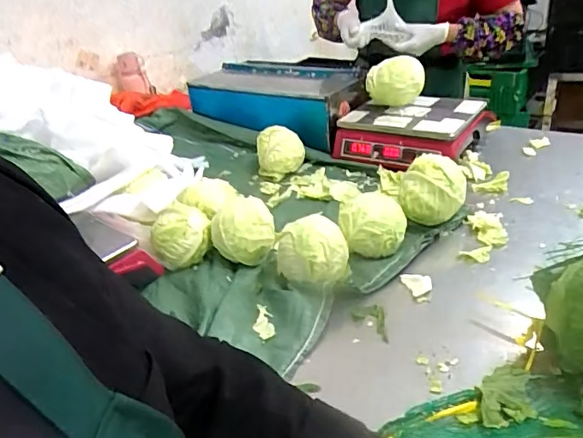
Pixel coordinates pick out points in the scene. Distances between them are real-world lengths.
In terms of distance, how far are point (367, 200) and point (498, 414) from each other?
42.8 cm

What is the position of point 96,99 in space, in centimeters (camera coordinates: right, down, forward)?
(-44.1, -27.0, 110.6)

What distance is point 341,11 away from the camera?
1.404 meters

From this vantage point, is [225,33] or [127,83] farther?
[225,33]

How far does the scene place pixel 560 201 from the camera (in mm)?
980

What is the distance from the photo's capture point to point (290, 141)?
4.066 feet

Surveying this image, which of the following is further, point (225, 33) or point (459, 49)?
point (225, 33)

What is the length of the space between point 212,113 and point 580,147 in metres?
1.027

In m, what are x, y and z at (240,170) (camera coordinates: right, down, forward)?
(-0.137, -0.130, 1.313)

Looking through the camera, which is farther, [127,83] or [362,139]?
[127,83]

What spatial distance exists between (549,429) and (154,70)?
6.003ft

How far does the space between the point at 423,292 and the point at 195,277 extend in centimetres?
40.2

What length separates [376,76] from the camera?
1.202 meters

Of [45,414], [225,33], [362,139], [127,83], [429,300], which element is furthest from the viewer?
[225,33]

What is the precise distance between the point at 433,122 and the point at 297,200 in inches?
14.37

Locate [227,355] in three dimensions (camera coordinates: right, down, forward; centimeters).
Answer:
(-5.5, 11.7, 42.0)

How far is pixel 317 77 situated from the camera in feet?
4.764

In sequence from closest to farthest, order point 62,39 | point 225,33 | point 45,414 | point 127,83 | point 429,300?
1. point 45,414
2. point 429,300
3. point 62,39
4. point 127,83
5. point 225,33

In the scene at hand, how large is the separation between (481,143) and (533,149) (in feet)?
0.387

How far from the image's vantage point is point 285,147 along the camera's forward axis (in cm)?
120.2

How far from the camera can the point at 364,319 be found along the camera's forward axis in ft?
2.504

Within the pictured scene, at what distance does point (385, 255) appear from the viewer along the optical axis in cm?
86.9

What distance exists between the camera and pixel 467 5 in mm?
1414
